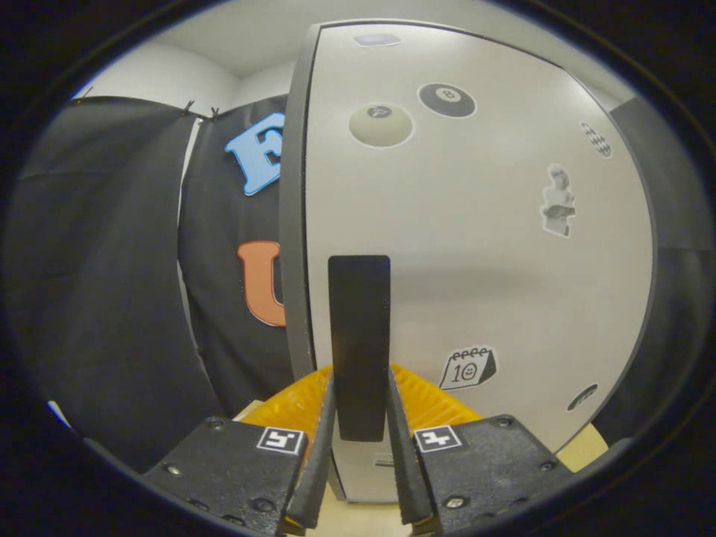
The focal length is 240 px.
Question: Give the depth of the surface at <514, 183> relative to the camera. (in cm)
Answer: 13.1 cm.

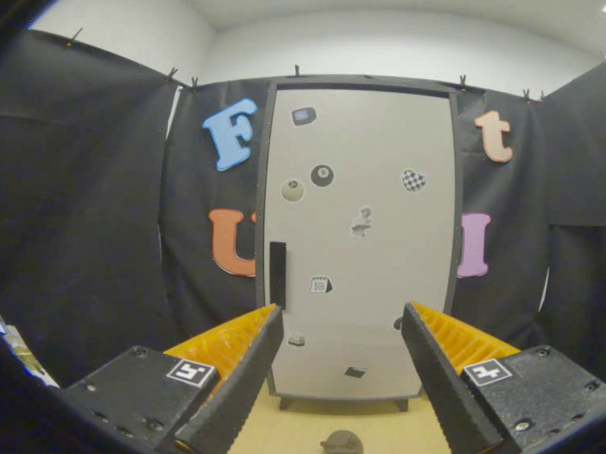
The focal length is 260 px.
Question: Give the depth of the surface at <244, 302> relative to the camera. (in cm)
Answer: 104.5 cm.

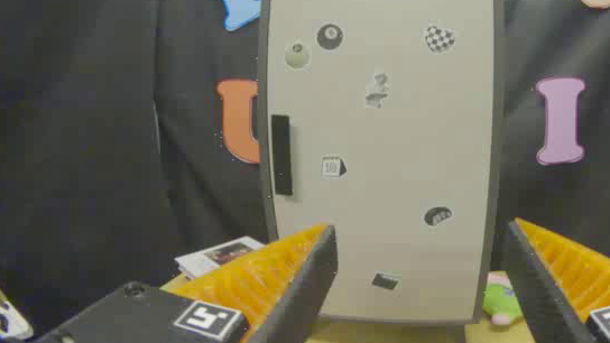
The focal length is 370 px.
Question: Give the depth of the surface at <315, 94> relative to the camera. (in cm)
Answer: 58.6 cm.

